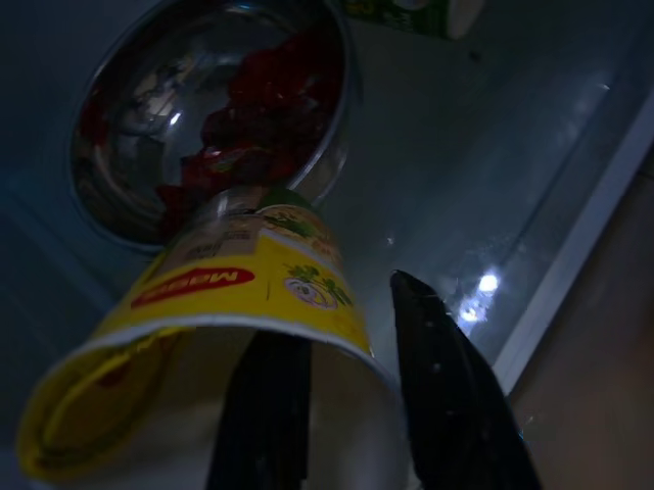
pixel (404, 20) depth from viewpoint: 0.227 metres
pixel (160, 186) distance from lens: 0.246 metres
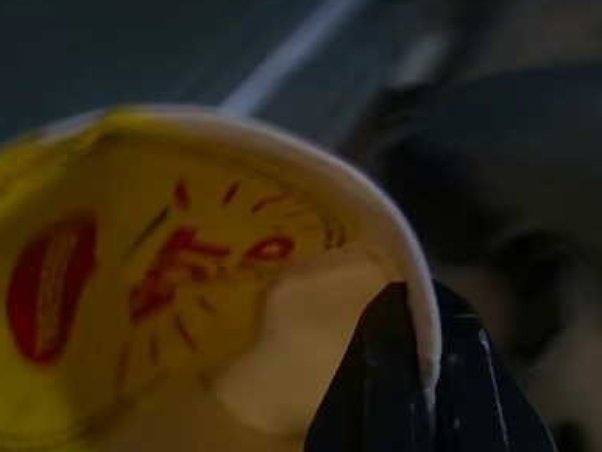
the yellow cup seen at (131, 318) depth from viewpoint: 0.134 metres
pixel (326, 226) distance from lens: 0.115 metres
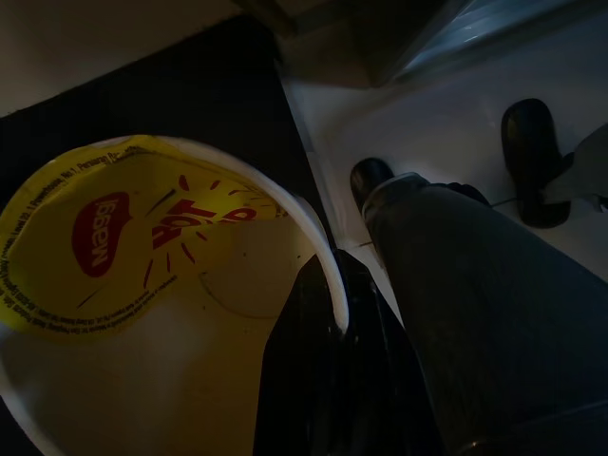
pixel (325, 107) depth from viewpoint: 0.593 metres
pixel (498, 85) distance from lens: 0.570 metres
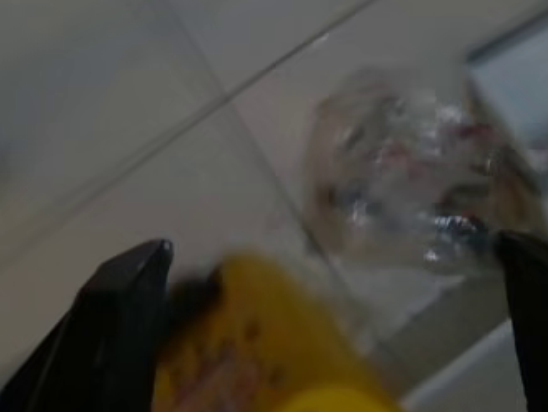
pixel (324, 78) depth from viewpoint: 0.700 metres
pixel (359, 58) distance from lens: 0.704 metres
